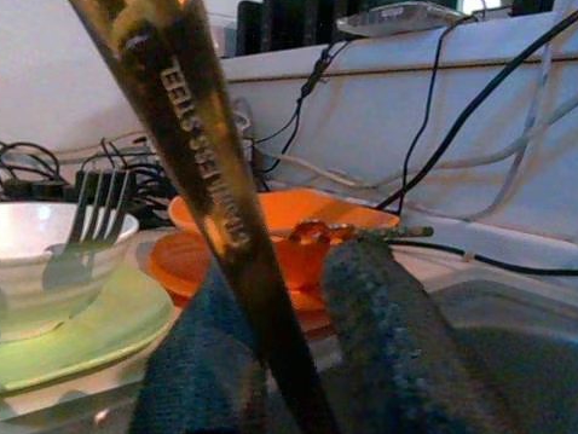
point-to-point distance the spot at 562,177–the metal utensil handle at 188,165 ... 44.2cm.
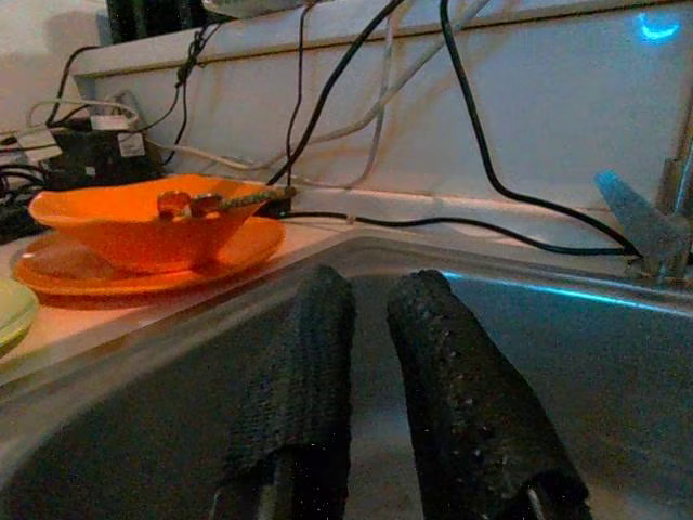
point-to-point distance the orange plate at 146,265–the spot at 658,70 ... 40.8cm.
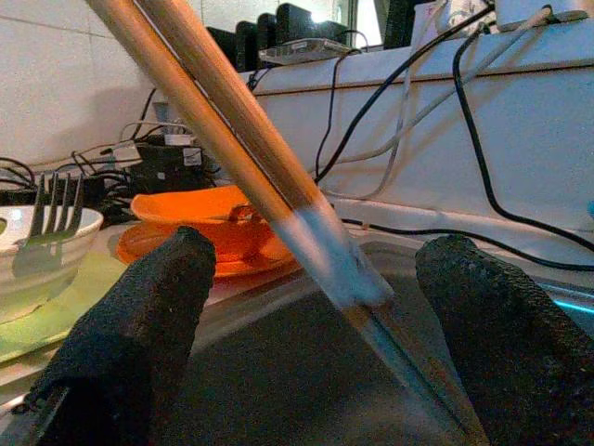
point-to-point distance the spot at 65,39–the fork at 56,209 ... 60.8cm.
